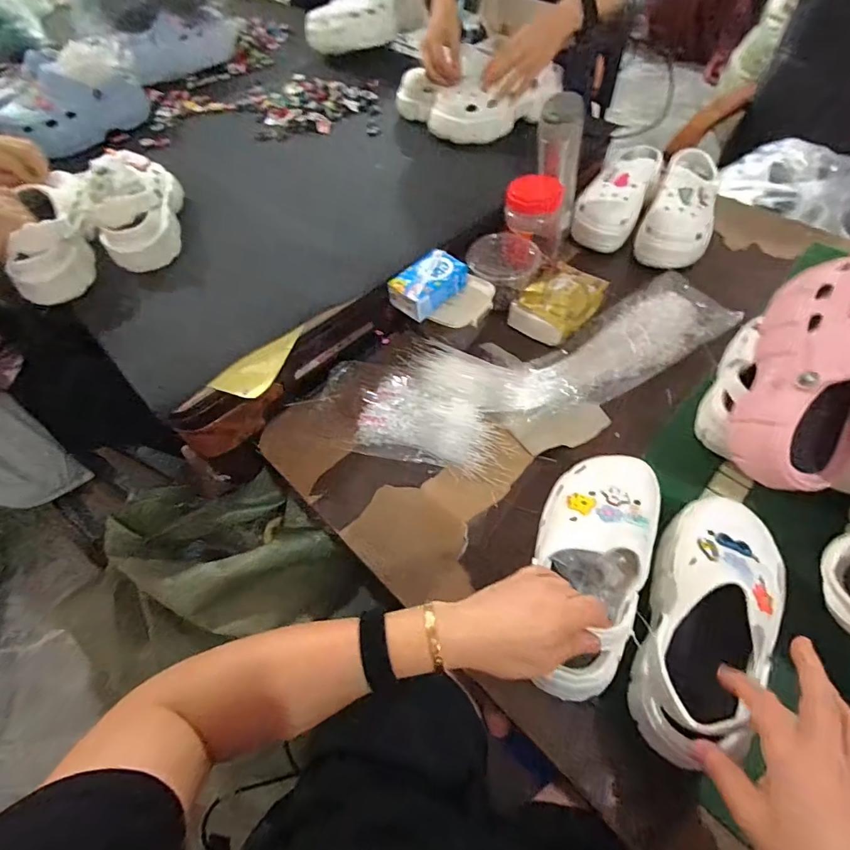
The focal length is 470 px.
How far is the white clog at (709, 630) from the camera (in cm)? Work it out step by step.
Edge pixels: (735, 500), (678, 768)
True span ≈ 24.9 cm
Apparent span = sqrt((735 - 678)^2 + (768 - 500)^2) = 274 px
Distance from the camera = focal length * true span / apparent span = 470 * 24.9 / 274 = 42.7 cm
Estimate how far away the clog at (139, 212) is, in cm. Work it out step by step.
Edge pixels: (133, 153), (133, 273)
True span ≈ 18.5 cm
Apparent span = 273 - 153 = 120 px
Distance from the camera = focal length * true span / apparent span = 470 * 18.5 / 120 = 72.5 cm
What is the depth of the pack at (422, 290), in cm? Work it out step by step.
Edge pixels: (397, 309), (457, 259)
True span ≈ 11.7 cm
Apparent span = sqrt((457 - 397)^2 + (309 - 259)^2) = 78 px
Distance from the camera = focal length * true span / apparent span = 470 * 11.7 / 78 = 70.5 cm
